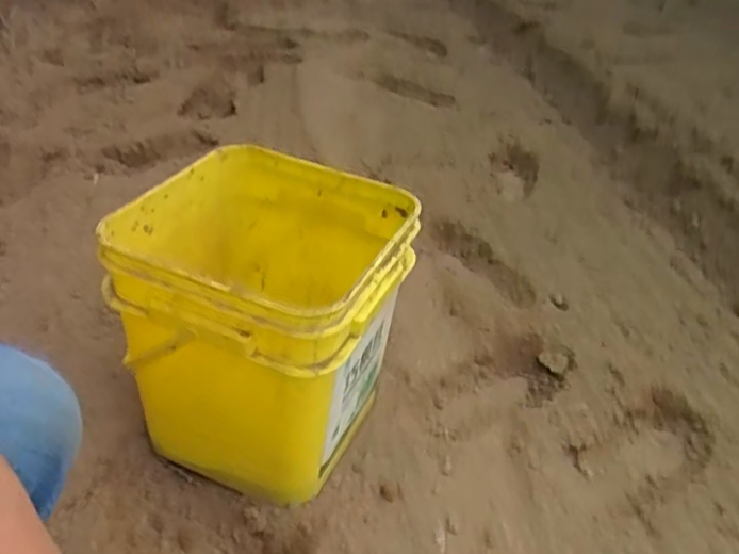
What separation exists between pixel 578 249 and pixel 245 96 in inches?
35.00

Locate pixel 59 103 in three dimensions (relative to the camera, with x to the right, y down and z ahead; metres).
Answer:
(-0.712, -0.397, 1.551)

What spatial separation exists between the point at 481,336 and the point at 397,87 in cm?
94.9

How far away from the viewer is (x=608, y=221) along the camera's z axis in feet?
4.543

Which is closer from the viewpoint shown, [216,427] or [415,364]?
[216,427]

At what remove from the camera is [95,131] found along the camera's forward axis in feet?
4.644

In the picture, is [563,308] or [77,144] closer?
[563,308]

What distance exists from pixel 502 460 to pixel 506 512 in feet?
0.236

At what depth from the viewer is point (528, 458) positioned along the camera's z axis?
2.652 feet

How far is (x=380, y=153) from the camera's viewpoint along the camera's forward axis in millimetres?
1459

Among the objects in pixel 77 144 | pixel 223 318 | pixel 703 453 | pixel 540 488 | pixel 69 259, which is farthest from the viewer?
pixel 77 144

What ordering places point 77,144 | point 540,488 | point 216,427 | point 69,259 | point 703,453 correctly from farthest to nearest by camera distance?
point 77,144 > point 69,259 > point 703,453 > point 540,488 > point 216,427

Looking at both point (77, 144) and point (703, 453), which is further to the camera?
point (77, 144)

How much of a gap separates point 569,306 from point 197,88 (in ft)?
3.481

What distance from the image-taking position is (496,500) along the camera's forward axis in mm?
758

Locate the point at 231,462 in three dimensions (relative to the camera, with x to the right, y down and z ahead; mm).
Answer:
(-143, 192, 700)

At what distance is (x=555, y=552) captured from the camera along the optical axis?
723 millimetres

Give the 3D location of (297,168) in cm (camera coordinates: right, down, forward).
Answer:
(-7.7, -11.6, 72.8)

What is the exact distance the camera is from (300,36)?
6.180 feet

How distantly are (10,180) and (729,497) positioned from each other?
1.299 metres

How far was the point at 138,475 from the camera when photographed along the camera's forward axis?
767 mm

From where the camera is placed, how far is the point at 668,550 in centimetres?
74.1

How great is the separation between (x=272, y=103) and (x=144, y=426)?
106.0 centimetres
